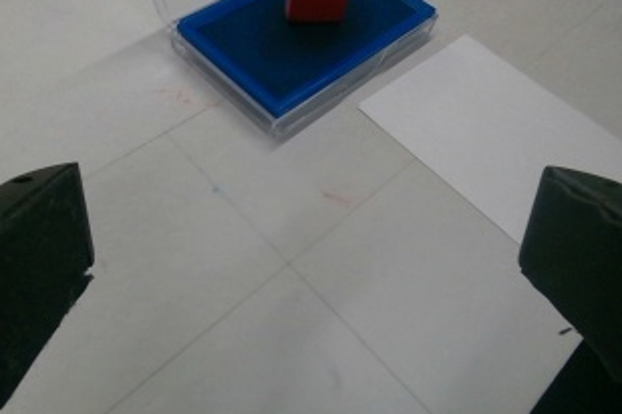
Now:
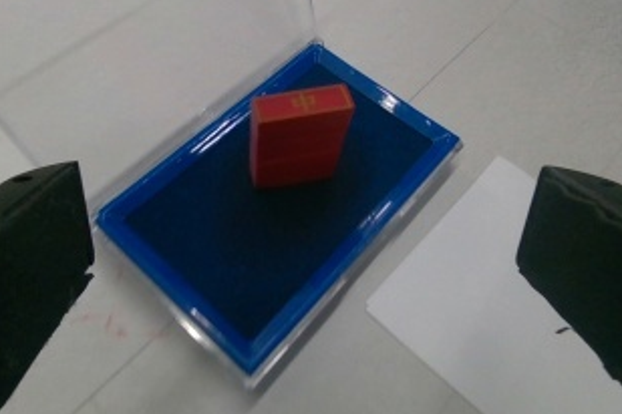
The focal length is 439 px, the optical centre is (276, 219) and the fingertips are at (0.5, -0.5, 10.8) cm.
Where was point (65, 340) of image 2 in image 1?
[148, 102]
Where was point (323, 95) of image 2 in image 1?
out of view
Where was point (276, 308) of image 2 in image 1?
[297, 84]
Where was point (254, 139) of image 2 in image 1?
out of view
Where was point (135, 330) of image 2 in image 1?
[197, 101]
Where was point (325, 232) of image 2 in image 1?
[333, 50]
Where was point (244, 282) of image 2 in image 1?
[276, 69]
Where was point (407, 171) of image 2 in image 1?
[395, 25]
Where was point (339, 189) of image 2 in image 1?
[345, 29]
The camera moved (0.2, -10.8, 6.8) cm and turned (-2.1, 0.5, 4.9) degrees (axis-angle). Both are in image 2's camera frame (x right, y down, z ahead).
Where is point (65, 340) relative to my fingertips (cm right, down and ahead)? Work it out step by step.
In image 1: (148, 102)
Lens distortion: small
Without the rotation = (148, 102) rotated by (2.1, -0.5, -4.9) degrees = (132, 96)
Parallax in y = 96 - 340 = -244 px
Pixels from centre = 96 - 219 = -123 px
Depth = (focal length × move down - pixels from centre × move ahead) / parallax = (439 × (-10.8) - (-123) × 6.8) / (-244) = (-4741.2 - (-836.4)) / (-244) = -3904.8 / (-244) = 16.0 cm
Right of the camera = (x - centre x) × depth / focal length = (65 - 276) × 16.0 / 439 = -7.7 cm
Down from the camera = (y - centre y) × depth / focal length = (340 - 219) × 16.0 / 439 = 4.4 cm
From the fingertips = (right, down, depth) - fingertips = (-7.7, 4.4, 16.0) - (0.5, -0.5, 10.8) = (-8.2, 4.9, 5.2) cm
Between the fingers? no
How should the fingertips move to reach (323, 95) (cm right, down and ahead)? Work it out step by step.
In image 1: out of view, so can't triangulate
Estimated depth ≈ 15.0 cm
Right of the camera = (x - centre x) × depth / focal length = (323 - 276) × 15.0 / 439 = 1.6 cm
Down from the camera = (y - centre y) × depth / focal length = (95 - 219) × 15.0 / 439 = -4.2 cm
From the fingertips = (right, down, depth) - fingertips = (1.6, -4.2, 15.0) - (0.5, -0.5, 10.8) = (1.1, -3.7, 4.2) cm
Between the fingers? no
